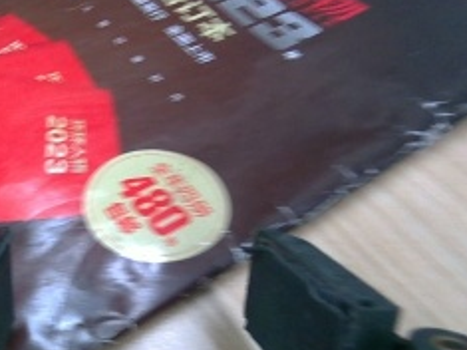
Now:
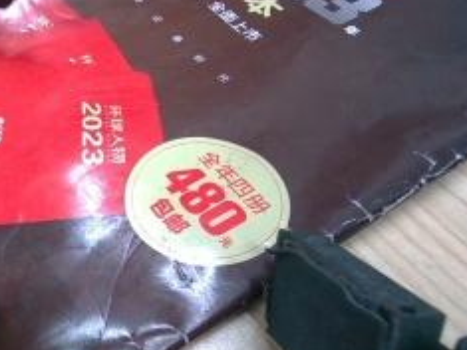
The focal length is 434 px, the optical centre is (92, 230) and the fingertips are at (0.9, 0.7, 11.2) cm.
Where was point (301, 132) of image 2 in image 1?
[243, 146]
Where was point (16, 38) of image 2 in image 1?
out of view
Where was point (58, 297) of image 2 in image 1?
[19, 287]
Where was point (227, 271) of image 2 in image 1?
[171, 267]
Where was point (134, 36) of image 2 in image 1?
[98, 57]
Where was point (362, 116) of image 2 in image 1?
[296, 133]
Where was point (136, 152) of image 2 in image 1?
[95, 162]
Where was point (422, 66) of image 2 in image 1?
[349, 90]
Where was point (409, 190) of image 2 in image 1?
[333, 199]
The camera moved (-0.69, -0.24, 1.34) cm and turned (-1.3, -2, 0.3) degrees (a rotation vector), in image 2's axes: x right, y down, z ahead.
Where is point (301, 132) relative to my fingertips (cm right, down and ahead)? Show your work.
In image 1: (243, 146)
Lens distortion: small
Corrected for the turn = (243, 146) rotated by (1.3, 2, -0.3) degrees = (260, 134)
Disparity in x = 260 − 301 = -41 px
Pixels from centre = 260 − 92 = 168 px
Depth = (focal length × move right − pixels from centre × move ahead) / disparity = (434 × (-0.69) − 168 × 1.34) / (-41) = (-299.46 − 225.12) / (-41) = -524.58 / (-41) = 12.8 cm
Right of the camera = (x − centre x) × depth / focal length = (301 − 92) × 12.8 / 434 = 6.2 cm
Down from the camera = (y − centre y) × depth / focal length = (132 − 230) × 12.8 / 434 = -2.9 cm
From the fingertips = (right, down, depth) − fingertips = (6.2, -2.9, 12.8) − (0.9, 0.7, 11.2) = (5.3, -3.6, 1.6) cm
Would the fingertips close on that exact spot? no
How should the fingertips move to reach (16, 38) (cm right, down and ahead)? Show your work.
In image 1: out of view, so can't triangulate
Depth by eye ≈ 15.6 cm
Right of the camera = (x − centre x) × depth / focal length = (16 − 92) × 15.6 / 434 = -2.7 cm
Down from the camera = (y − centre y) × depth / focal length = (38 − 230) × 15.6 / 434 = -6.9 cm
From the fingertips = (right, down, depth) − fingertips = (-2.7, -6.9, 15.6) − (0.9, 0.7, 11.2) = (-3.6, -7.6, 4.4) cm
Would the fingertips close on that exact spot? no
